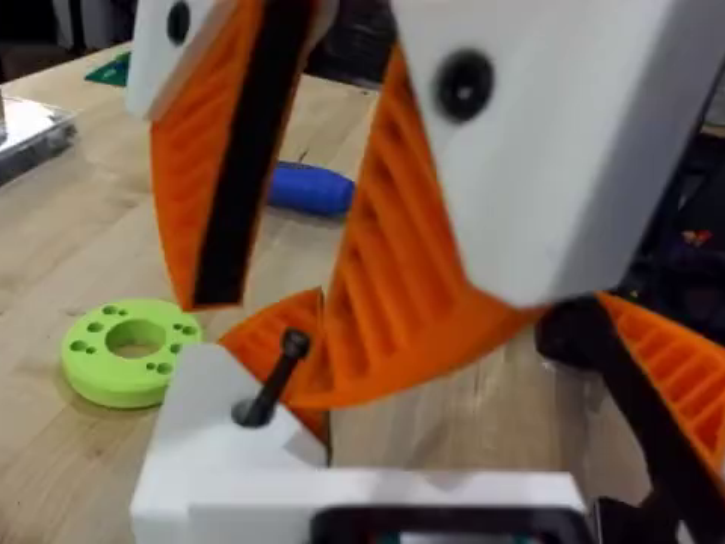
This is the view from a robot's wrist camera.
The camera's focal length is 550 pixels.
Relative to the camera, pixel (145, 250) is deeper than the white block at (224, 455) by 14.8 in.
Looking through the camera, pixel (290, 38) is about 4.1 in away.
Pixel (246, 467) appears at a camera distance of 3.2 in.
